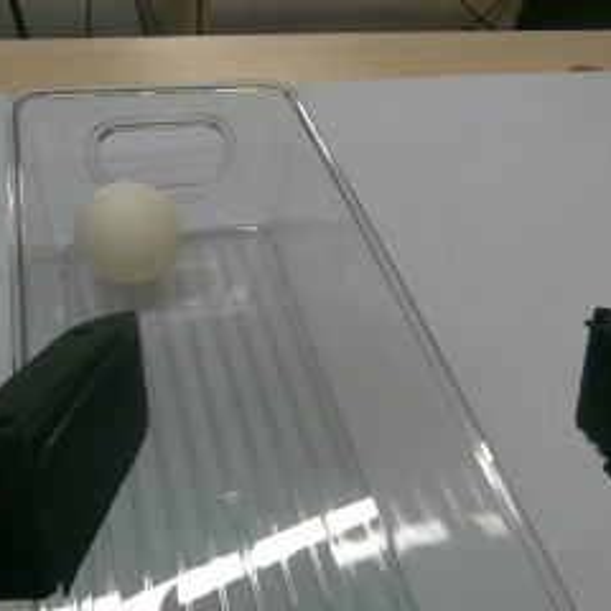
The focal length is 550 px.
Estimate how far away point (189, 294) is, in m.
0.233
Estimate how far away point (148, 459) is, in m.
0.189
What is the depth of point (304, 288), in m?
0.245
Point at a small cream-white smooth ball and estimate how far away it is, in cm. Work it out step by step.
Position in the image: (126, 222)
Opposite edges: (77, 232), (179, 232)
Apparent size = 179 − 77 = 102 px
Physical size ≈ 3.9 cm
Distance from the camera = focal length × physical size / apparent size = 550 × 3.9 / 102 = 21.0 cm
